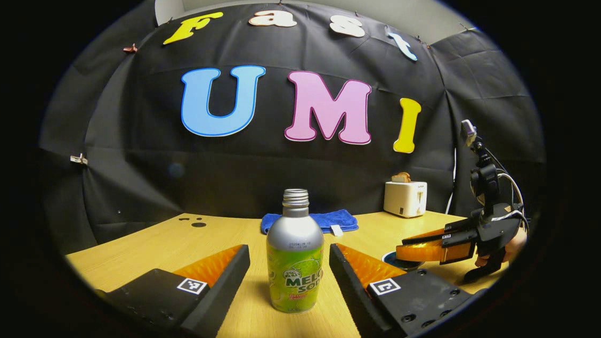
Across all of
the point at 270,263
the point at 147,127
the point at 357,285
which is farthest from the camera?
the point at 147,127

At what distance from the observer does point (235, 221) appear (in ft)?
1.690

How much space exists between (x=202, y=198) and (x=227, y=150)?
0.215 meters

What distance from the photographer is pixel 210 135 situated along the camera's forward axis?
0.489 m

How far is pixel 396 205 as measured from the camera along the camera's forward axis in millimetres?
582

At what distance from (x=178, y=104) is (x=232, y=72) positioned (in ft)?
0.779

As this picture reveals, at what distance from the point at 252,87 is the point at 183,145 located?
1.086ft

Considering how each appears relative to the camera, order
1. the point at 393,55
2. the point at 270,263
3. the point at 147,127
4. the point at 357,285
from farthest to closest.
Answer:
the point at 393,55
the point at 147,127
the point at 270,263
the point at 357,285

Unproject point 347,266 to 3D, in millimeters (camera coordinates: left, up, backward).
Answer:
(-36, -81, -102)

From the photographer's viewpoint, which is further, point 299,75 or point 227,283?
point 299,75

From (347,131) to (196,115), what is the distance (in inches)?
20.64

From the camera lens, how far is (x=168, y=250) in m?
0.251

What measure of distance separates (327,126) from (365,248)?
432 mm

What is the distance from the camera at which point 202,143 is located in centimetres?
49.8

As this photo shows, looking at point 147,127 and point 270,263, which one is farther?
point 147,127

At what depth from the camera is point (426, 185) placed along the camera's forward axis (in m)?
0.514

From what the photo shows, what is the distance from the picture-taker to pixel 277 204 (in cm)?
56.5

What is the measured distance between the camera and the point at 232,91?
1.602 feet

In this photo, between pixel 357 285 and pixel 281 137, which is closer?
pixel 357 285

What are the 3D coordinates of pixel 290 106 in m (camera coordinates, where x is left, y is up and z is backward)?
(0.032, 0.237, -0.530)

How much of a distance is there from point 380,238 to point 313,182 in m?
0.300

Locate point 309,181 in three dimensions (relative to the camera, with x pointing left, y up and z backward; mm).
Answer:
(-32, -49, -574)

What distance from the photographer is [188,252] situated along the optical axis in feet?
0.893
